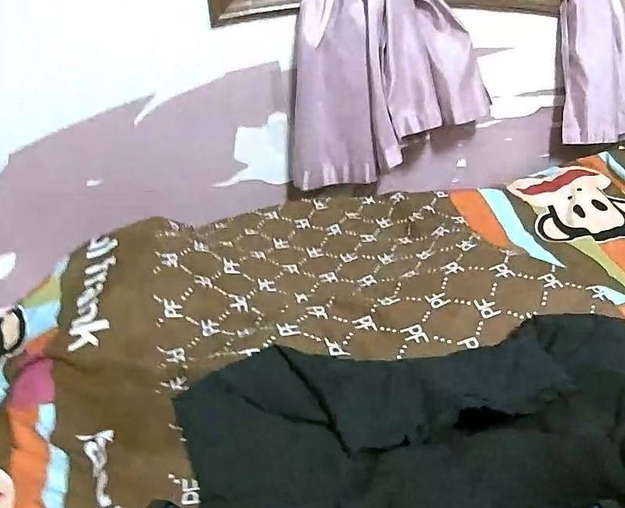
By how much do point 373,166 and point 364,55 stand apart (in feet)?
0.85

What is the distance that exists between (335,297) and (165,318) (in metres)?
0.27

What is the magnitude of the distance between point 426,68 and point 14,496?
43.91 inches

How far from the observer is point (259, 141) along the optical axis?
1.10 metres

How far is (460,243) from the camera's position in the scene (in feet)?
2.48

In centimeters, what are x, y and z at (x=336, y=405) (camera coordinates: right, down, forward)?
(2.2, 14.5, 44.7)

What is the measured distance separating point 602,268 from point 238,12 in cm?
91.7

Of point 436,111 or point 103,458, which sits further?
point 436,111

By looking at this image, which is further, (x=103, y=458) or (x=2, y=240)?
(x=2, y=240)

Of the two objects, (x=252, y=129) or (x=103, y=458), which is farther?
(x=252, y=129)

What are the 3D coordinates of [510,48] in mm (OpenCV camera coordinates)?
(490, -576, 1128)

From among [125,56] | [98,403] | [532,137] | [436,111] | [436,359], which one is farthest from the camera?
[532,137]

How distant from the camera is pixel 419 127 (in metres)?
1.06

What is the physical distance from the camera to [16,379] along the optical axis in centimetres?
69.9

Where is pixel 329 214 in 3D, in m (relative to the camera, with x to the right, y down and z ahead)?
(0.035, -0.083, 1.014)

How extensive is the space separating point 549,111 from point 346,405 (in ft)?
3.79

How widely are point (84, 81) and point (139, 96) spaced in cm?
13.6

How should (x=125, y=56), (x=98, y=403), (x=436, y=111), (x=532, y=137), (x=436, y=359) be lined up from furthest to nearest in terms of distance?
(x=532, y=137) → (x=436, y=111) → (x=125, y=56) → (x=98, y=403) → (x=436, y=359)

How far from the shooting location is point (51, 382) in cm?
66.4

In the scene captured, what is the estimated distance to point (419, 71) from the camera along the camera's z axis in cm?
102.7

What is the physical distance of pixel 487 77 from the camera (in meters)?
1.15

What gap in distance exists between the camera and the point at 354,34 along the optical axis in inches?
38.25

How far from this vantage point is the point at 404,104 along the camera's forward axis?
103.5 centimetres
